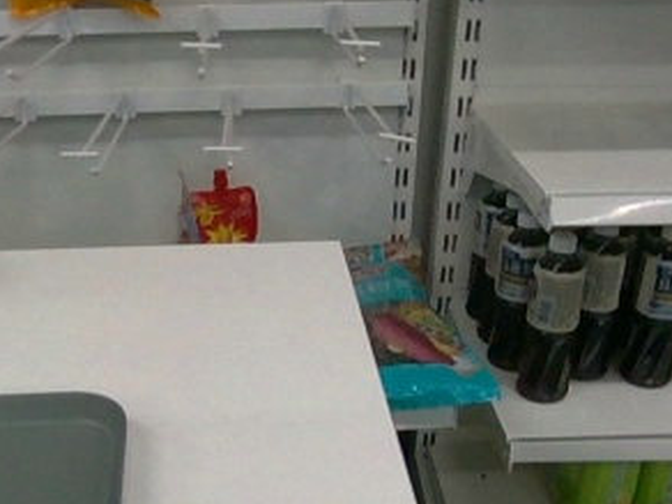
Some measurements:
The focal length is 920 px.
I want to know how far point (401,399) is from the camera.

96.6 cm

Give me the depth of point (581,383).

114.4 cm

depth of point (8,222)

121.3 cm

